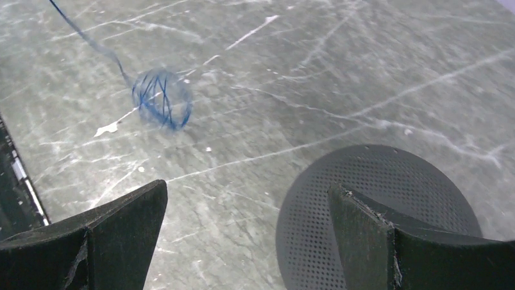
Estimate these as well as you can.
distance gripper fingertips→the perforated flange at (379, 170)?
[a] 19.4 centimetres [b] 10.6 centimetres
a
